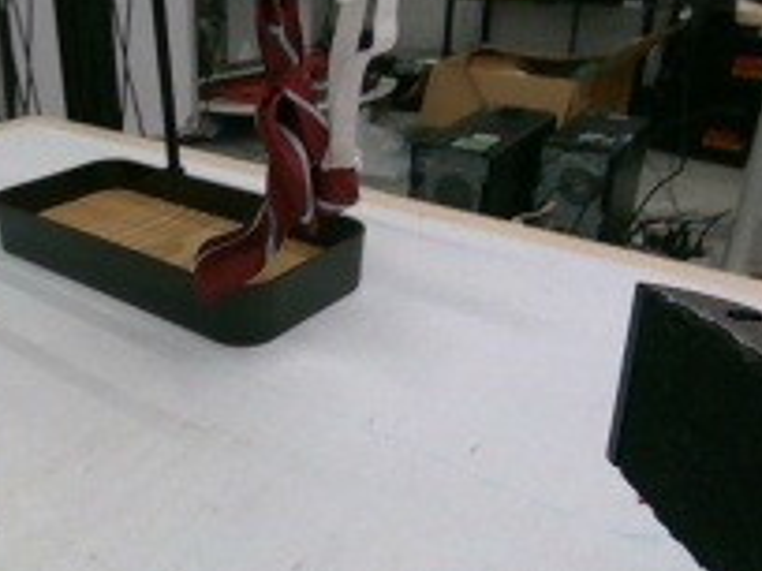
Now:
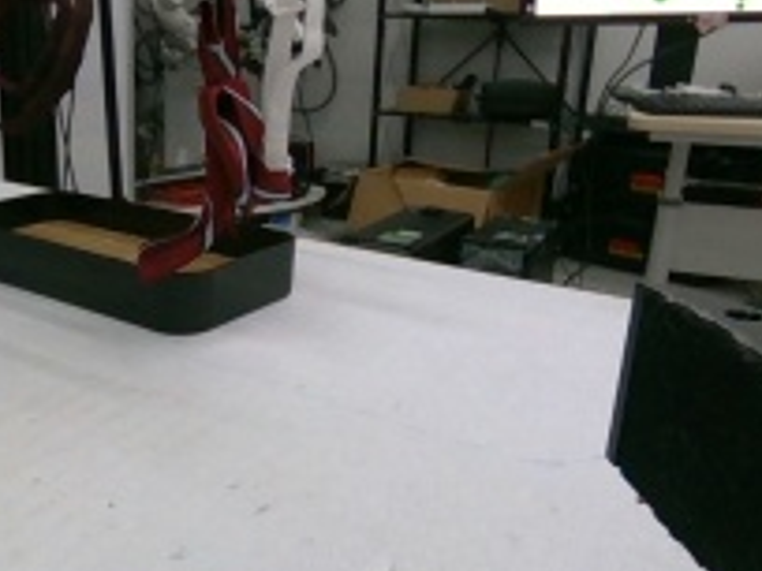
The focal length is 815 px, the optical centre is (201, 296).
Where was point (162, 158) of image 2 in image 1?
[225, 53]
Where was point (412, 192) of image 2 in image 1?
[490, 85]
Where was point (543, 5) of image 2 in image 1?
out of view
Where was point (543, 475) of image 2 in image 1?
[635, 556]
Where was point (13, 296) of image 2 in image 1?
[68, 292]
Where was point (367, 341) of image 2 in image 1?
[442, 355]
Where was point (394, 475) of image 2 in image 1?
[470, 554]
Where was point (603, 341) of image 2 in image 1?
hidden
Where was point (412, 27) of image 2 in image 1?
out of view
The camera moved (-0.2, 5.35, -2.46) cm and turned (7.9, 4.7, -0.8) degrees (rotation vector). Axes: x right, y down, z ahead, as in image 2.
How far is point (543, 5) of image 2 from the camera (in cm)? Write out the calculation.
Same point in image 1: out of view, so can't triangulate
Depth ~ 161.6 cm
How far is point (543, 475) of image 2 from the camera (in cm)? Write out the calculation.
Same point in image 1: (635, 556)
Lens distortion: small
Without the rotation = (635, 556) rotated by (-7.9, -4.7, 0.8) degrees = (569, 679)
Parallax in y = 679 - 475 = 204 px
Pixels from centre = 679 - 296 = 383 px
Depth = (focal length * move down - pixels from centre * move ahead) / parallax = (815 * 5.35 - 383 * (-2.46)) / 204 = (4360.25 - (-942.18)) / 204 = 5302.43 / 204 = 26.0 cm
